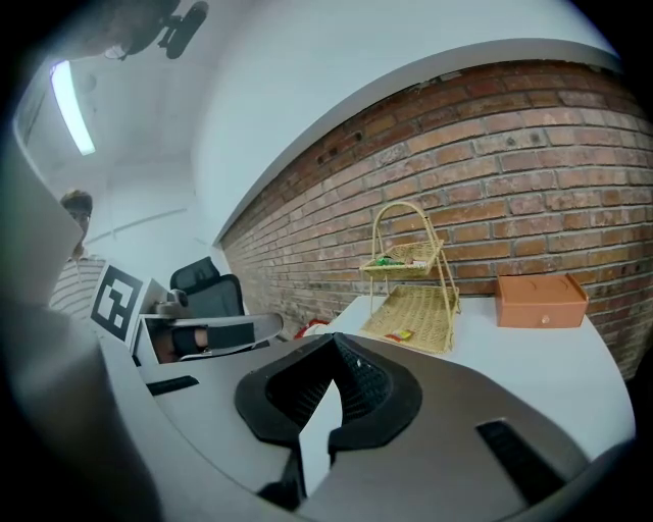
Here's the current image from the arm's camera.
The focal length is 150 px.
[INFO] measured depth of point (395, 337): 0.321 meters
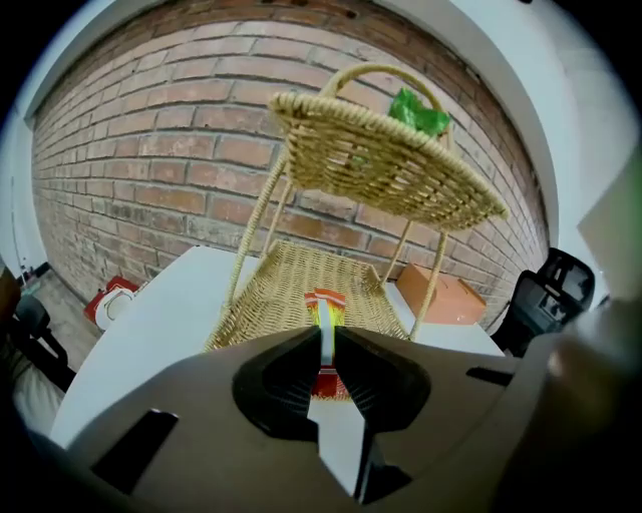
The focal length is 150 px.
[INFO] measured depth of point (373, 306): 0.254 meters
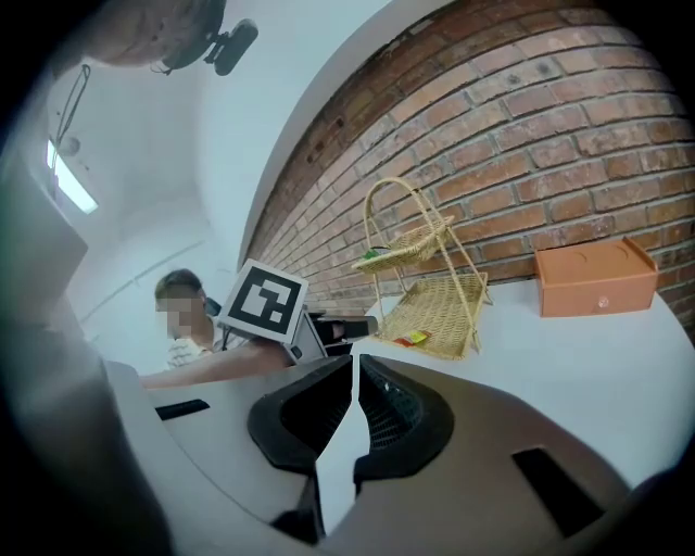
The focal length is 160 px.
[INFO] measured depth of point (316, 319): 0.162 meters
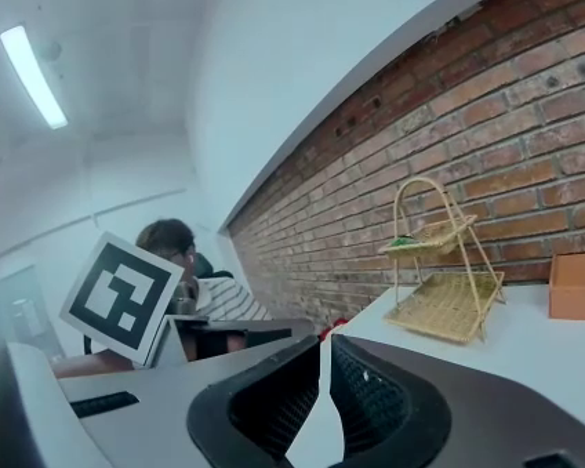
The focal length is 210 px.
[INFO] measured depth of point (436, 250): 0.319 meters
